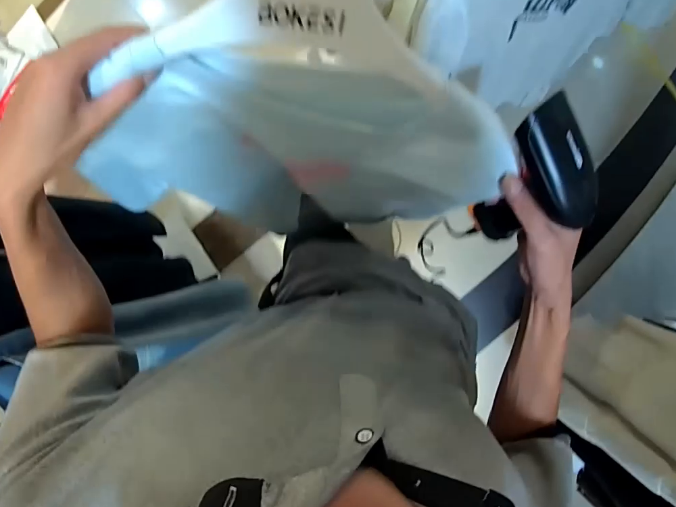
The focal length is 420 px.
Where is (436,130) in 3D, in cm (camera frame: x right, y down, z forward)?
(7.5, -8.7, 28.9)

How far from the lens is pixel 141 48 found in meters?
0.208

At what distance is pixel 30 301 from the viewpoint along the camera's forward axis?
278 mm

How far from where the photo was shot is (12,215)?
211 millimetres

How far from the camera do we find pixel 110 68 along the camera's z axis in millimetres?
215

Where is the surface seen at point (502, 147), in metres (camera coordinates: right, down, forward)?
(0.124, -0.074, 0.282)

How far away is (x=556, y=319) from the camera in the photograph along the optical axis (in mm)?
347

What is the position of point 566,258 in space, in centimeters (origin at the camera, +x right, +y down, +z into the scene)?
(19.6, 0.6, 31.4)

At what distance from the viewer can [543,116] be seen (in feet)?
0.821

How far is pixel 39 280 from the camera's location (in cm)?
26.2

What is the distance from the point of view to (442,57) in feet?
1.071

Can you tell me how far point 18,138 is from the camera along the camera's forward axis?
0.190 metres
